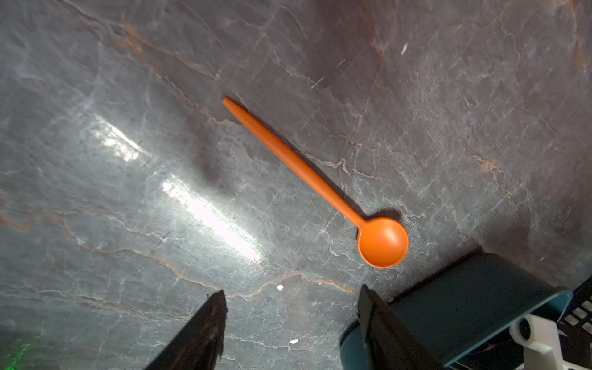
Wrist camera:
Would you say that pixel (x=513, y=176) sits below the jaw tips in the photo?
Nope.

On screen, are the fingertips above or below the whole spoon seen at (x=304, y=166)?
The fingertips appear below the whole spoon seen at (x=304, y=166) in the shot.

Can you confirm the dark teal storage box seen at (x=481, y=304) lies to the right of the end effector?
Yep

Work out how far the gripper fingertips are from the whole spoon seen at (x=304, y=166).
Approximately 0.071 m.

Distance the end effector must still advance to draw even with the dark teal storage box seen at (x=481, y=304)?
Around 0.065 m to go.

